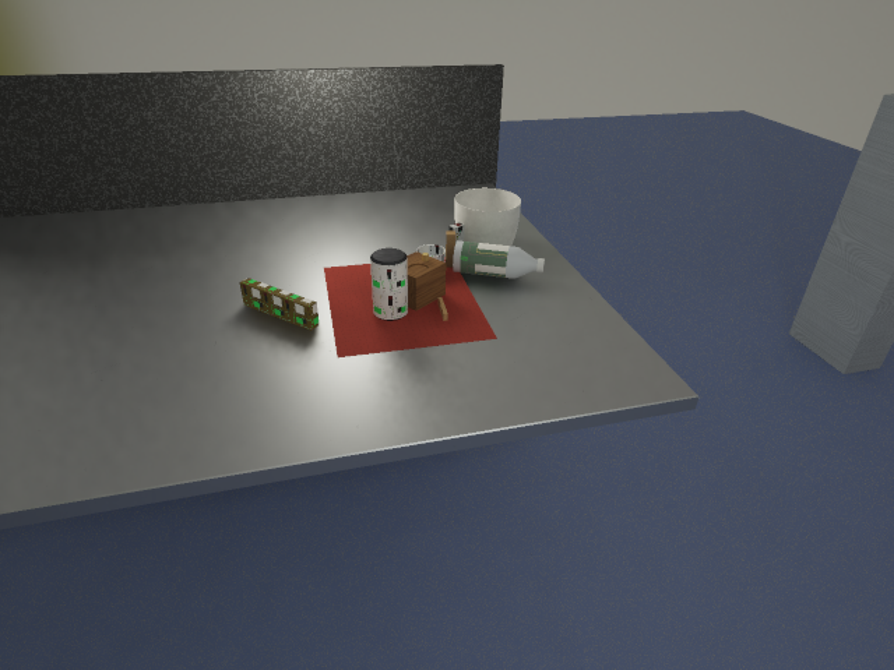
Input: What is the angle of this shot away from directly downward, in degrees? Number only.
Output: 57
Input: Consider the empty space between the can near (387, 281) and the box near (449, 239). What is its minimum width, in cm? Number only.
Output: 18.9
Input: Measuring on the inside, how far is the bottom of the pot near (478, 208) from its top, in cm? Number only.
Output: 11.4
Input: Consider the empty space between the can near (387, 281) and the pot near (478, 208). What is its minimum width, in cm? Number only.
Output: 25.7
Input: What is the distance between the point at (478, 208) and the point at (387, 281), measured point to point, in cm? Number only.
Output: 44.8
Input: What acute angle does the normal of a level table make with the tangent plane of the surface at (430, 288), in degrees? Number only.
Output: 0
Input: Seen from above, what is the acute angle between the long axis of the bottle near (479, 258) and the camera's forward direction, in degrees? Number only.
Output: 79
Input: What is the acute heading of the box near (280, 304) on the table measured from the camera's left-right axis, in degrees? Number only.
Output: 31
